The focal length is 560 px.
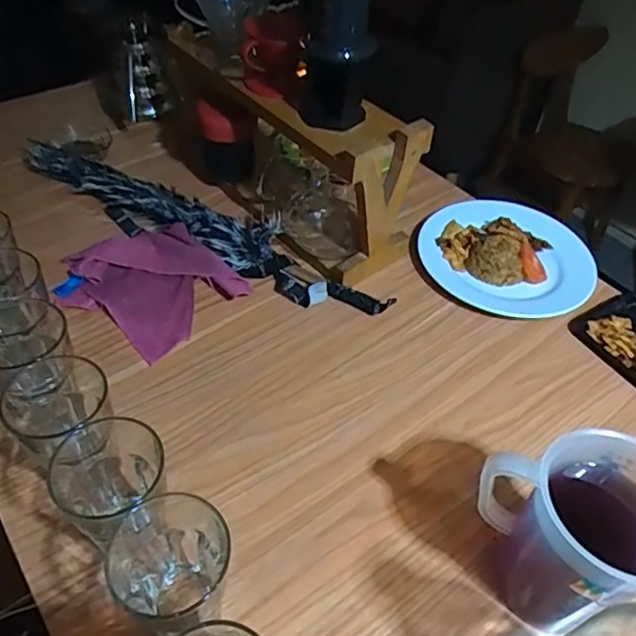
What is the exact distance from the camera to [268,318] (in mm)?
738

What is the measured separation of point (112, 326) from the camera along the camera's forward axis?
704mm

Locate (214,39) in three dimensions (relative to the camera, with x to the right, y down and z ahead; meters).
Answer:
(-0.152, -0.408, 0.816)

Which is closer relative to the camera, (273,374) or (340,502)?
(340,502)

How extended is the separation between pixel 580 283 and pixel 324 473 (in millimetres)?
472

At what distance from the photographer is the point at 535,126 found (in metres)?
2.383

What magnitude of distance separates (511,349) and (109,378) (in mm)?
506

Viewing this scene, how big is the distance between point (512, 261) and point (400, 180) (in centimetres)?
21.1

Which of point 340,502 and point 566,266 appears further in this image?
point 566,266

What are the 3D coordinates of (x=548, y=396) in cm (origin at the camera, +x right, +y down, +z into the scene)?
(28.1, 9.6, 67.7)

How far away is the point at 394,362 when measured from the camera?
700 mm

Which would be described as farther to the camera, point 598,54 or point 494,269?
point 598,54

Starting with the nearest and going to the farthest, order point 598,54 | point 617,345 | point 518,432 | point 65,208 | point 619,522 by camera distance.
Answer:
point 619,522 → point 518,432 → point 617,345 → point 65,208 → point 598,54

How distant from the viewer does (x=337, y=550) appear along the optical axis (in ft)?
1.761

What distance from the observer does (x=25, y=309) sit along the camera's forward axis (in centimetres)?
59.0

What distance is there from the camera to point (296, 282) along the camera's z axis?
0.766 m

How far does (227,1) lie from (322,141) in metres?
0.267

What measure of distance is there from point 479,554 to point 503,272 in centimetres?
39.7

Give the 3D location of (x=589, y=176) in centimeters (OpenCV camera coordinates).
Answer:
(104.5, -54.4, 214.4)

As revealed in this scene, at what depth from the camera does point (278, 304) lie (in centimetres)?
75.4

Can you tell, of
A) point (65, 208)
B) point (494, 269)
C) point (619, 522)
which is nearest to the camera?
point (619, 522)

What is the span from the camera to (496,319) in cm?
76.4

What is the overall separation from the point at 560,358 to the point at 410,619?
38.6cm
